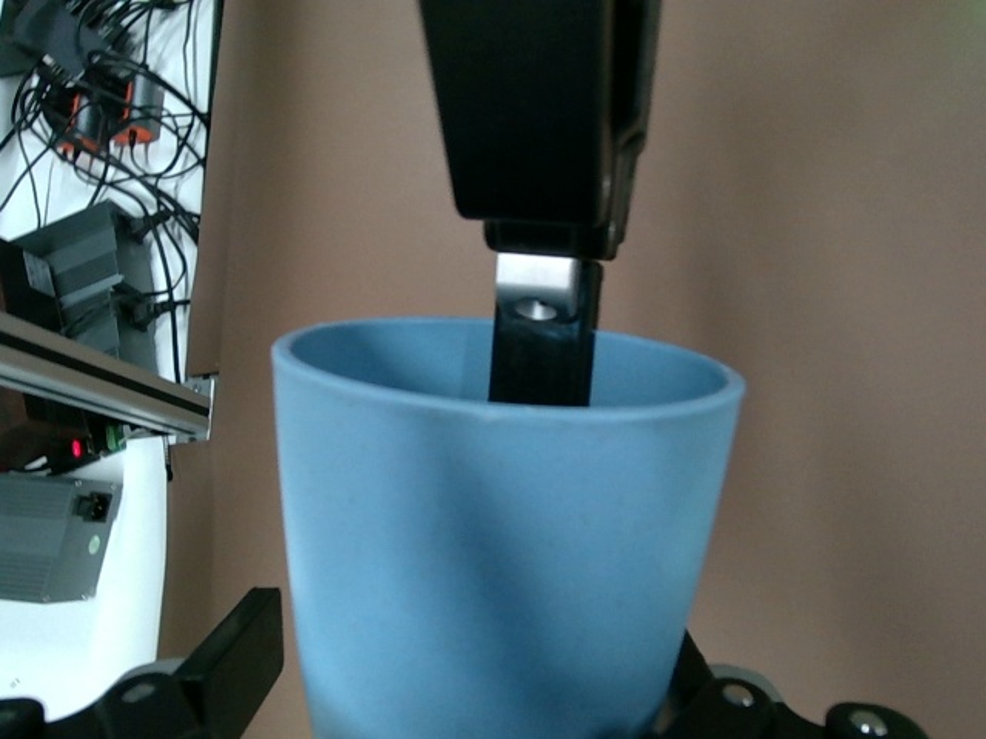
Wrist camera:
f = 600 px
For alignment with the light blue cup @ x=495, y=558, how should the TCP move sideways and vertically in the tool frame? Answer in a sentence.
Shift it 1.0 cm to the right and 4.1 cm up.
